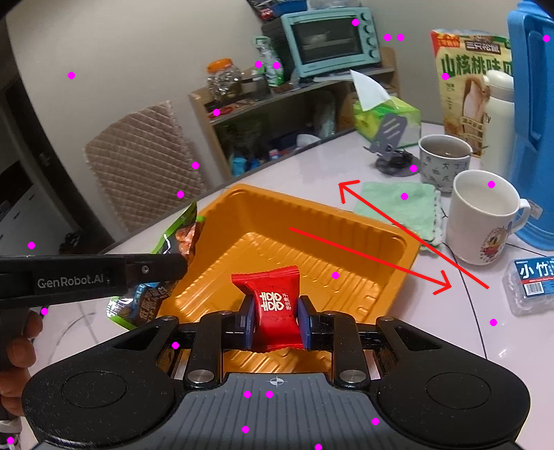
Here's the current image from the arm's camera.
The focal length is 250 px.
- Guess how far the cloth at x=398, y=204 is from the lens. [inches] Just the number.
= 12.4
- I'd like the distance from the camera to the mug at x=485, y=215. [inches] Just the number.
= 7.3
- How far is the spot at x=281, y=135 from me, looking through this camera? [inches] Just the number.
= 51.3
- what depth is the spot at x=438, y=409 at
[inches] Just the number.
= 1.5
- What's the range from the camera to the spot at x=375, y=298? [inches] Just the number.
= 10.1
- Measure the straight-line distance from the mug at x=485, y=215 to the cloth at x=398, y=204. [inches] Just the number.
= 5.3
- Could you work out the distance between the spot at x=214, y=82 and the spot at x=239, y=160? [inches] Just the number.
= 14.2
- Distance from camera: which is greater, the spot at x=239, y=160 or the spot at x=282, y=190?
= spot at x=239, y=160
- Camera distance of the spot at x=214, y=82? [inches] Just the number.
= 36.0
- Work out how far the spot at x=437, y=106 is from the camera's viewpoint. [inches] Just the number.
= 33.4
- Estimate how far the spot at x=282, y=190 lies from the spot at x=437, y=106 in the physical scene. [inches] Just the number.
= 36.2
